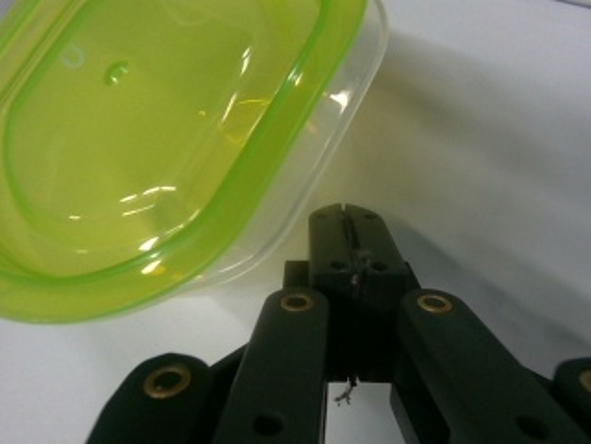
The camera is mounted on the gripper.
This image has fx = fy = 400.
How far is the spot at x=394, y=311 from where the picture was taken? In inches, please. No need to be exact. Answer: 3 in
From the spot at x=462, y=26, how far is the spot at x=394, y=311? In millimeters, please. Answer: 102 mm
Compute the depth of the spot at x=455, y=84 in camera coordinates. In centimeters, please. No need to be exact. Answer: 12 cm
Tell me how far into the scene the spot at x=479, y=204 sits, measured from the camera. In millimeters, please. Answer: 107 mm
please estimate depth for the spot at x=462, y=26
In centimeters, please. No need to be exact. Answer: 13 cm
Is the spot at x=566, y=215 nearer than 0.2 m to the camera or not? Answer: Yes
